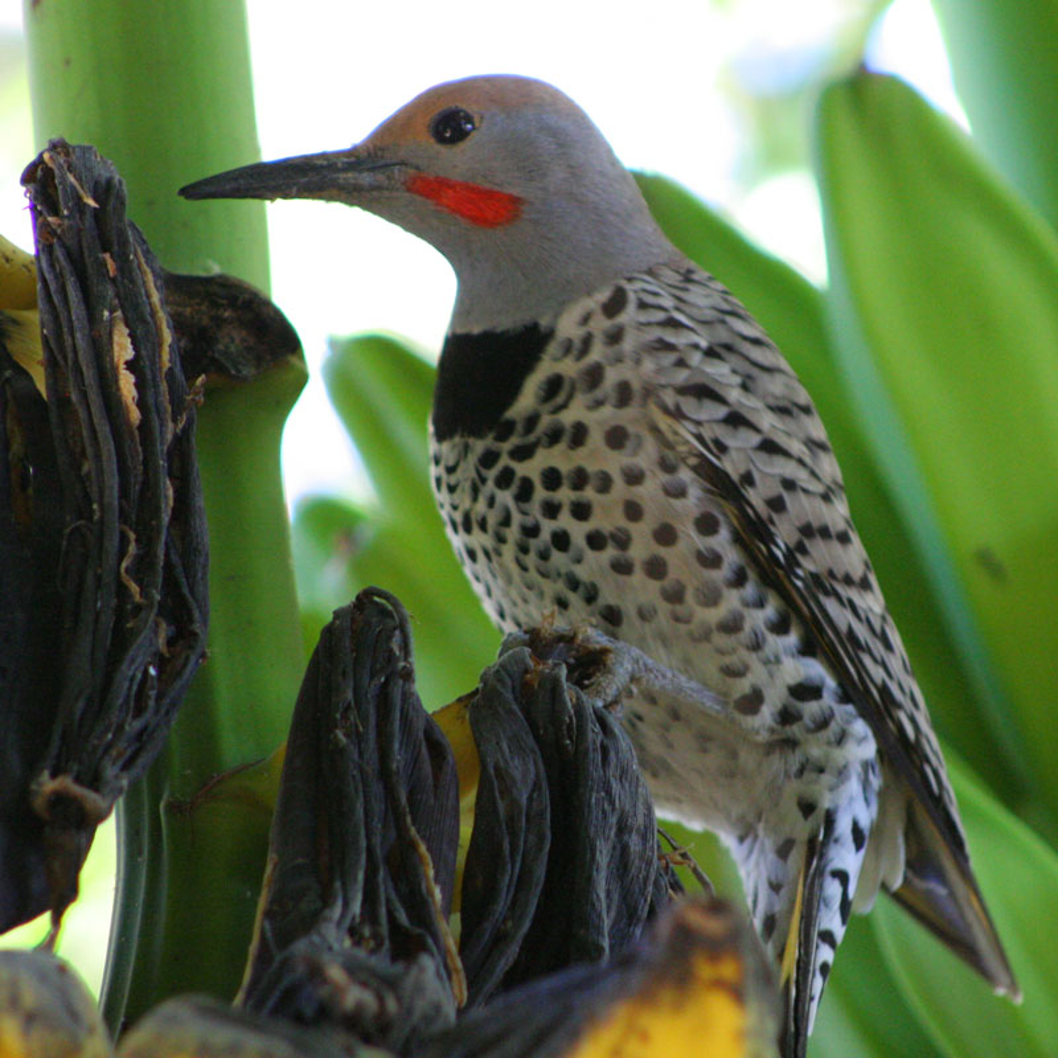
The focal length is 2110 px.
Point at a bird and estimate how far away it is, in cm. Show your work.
Position in the image: (664, 511)
Opposite edges: (419, 101), (1008, 993)
Size in pixels = √((1008 − 419)² + (993 − 101)²) = 1069 px
True size ≈ 20.0 cm
Depth = focal length × true size / size in pixels = 2110 × 20.0 / 1069 = 39.5 cm
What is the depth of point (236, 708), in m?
0.293
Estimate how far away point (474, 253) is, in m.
0.404
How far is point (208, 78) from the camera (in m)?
0.316
